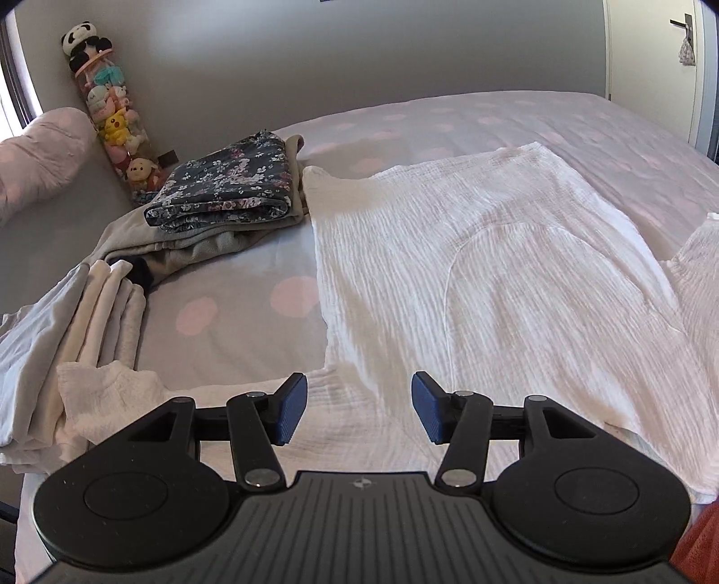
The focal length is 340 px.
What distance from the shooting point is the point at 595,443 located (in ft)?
0.205

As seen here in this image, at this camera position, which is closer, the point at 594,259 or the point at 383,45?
the point at 594,259

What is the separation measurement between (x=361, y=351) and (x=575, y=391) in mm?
215

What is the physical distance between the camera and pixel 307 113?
1.642 meters

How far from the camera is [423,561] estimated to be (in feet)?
0.131

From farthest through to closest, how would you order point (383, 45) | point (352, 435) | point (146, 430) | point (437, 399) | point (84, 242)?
point (383, 45)
point (84, 242)
point (352, 435)
point (437, 399)
point (146, 430)

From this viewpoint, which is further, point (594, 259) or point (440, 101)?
point (440, 101)

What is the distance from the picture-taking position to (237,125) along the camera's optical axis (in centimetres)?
163.4

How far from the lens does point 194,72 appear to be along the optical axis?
4.448 ft

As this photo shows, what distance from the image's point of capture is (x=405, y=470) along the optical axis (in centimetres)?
24.8

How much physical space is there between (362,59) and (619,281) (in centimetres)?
172.4

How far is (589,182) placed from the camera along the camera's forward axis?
1.590 feet

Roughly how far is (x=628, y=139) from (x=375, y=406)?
951mm

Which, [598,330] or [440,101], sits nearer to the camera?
[598,330]

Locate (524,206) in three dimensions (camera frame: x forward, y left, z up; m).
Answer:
(0.448, -0.246, 0.141)

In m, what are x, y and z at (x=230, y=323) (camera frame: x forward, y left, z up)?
(0.406, 0.166, -0.030)

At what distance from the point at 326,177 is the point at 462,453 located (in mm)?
564

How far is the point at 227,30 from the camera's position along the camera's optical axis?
4.046 feet

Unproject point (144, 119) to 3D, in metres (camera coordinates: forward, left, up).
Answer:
(1.461, 1.270, 1.063)

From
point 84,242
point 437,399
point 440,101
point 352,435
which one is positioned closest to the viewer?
point 437,399

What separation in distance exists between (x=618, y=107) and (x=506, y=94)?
47.6cm

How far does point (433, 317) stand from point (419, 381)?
0.226 metres

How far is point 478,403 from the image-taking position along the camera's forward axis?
3.78 inches
